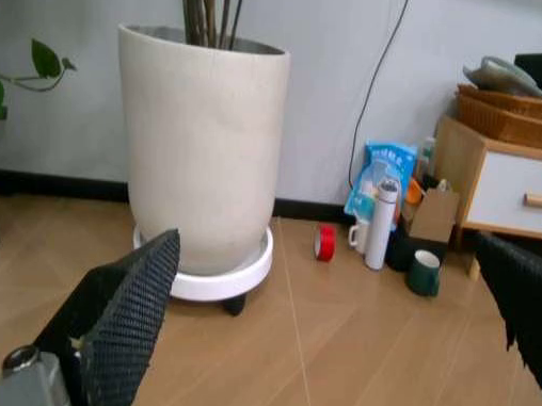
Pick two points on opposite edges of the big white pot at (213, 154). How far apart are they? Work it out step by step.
True size ≈ 34.7 cm
Endpoints: (129, 145), (278, 161)
Size in the image = √((278 - 129)² + (161 - 145)²) = 150 px
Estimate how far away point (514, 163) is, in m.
1.096
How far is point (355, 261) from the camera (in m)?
1.235
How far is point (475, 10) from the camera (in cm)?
123.3
